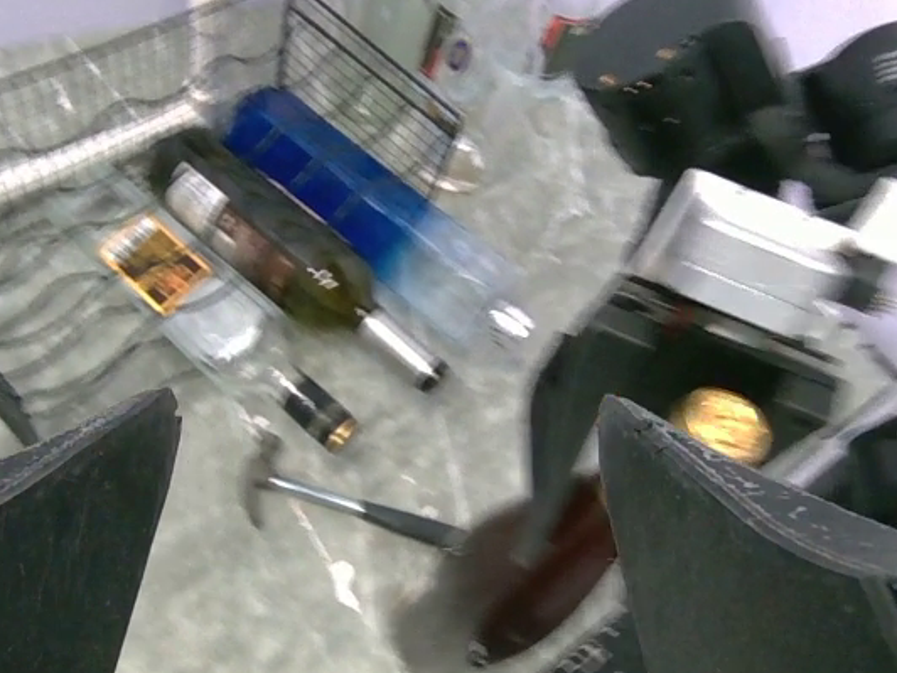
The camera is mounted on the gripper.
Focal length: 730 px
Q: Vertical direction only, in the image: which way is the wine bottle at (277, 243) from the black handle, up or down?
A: Up
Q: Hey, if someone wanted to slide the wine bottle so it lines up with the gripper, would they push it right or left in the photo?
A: Right
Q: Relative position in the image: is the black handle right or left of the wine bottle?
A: Right
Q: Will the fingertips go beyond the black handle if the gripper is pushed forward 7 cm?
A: No
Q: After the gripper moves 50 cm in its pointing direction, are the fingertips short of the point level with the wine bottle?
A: No
